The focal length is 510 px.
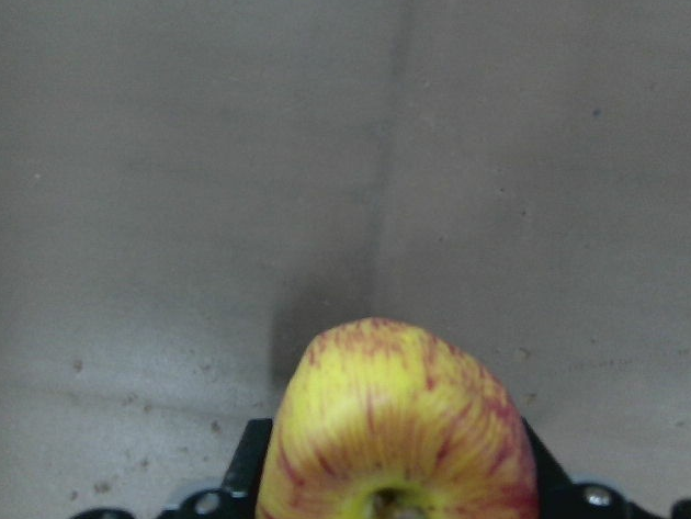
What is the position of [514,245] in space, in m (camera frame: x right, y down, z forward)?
(0.051, -0.004, 0.152)

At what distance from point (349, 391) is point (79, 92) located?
11.9 cm

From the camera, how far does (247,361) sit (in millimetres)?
155

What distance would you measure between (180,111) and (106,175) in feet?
0.095

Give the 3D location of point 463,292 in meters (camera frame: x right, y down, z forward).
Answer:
(0.036, 0.010, 0.153)

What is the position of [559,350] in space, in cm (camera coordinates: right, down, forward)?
(6.5, 2.8, 15.4)

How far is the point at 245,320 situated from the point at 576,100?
11.9cm

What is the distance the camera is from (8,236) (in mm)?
153

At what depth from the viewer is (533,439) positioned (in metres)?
0.134

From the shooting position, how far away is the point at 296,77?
149 millimetres

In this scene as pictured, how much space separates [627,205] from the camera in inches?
5.96

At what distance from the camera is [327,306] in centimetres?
15.3

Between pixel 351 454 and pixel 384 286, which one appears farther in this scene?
pixel 384 286

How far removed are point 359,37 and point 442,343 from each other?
0.301 ft

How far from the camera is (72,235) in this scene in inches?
6.02

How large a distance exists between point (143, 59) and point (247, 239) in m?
0.061

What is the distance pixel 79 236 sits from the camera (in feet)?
0.501

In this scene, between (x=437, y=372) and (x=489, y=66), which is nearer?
(x=437, y=372)

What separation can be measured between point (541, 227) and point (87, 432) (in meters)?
0.152

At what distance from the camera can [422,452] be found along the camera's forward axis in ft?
0.346

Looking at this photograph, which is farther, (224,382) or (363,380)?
(224,382)
